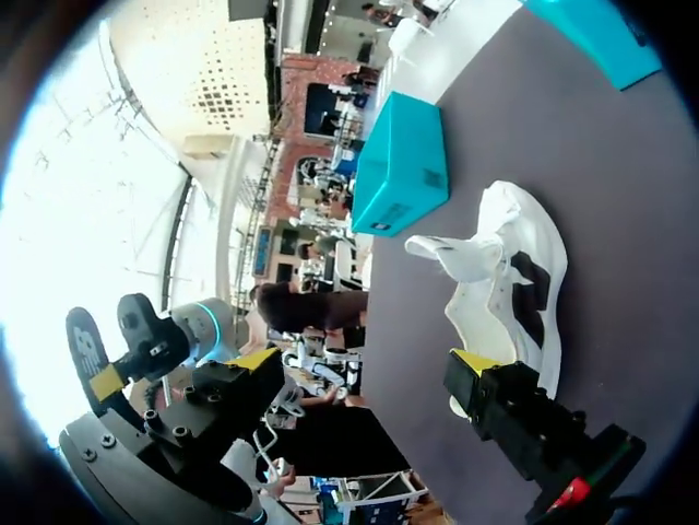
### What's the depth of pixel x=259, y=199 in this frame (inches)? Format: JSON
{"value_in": 249.5}

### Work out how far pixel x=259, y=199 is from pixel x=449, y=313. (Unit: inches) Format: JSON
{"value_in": 287.7}

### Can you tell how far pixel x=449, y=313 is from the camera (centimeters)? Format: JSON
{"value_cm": 22.8}

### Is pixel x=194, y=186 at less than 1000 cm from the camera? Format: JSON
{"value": true}

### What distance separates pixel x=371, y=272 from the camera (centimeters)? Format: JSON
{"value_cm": 97.4}

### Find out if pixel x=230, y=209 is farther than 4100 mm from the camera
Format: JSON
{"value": true}

